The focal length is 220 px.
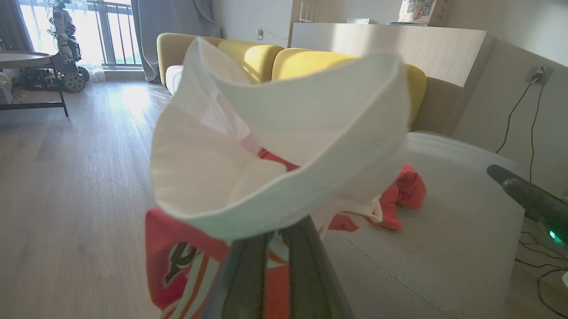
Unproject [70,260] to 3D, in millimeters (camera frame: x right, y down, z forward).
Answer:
(-677, 342, 661)

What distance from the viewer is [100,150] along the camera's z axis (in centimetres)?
128.3

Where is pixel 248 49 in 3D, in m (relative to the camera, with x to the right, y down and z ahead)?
(-0.342, -1.033, 2.146)

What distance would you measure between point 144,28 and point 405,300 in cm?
377.7

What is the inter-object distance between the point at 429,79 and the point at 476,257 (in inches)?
43.02

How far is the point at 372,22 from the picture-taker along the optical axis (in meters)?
1.593

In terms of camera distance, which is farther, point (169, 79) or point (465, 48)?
point (169, 79)

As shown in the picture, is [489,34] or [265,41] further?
[265,41]

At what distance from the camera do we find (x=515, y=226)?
1.673 ft

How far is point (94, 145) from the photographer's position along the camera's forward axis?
4.341 feet

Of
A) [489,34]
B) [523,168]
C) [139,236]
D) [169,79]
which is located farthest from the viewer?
[169,79]

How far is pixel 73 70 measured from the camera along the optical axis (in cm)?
231.4

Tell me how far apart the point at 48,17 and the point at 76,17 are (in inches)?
16.50

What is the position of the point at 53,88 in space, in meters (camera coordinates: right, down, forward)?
(-2.483, -0.710, 2.243)

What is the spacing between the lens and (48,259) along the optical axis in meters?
0.651

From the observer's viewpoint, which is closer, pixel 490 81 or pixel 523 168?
pixel 523 168

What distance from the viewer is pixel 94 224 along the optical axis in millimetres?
801

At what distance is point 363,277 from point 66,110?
7.644ft

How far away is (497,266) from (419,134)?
776 millimetres

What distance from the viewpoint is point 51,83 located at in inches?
87.54

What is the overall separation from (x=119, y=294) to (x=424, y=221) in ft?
2.689

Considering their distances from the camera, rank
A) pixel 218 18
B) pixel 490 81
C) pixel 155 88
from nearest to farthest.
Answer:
pixel 490 81 → pixel 155 88 → pixel 218 18

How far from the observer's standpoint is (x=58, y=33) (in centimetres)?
213.9
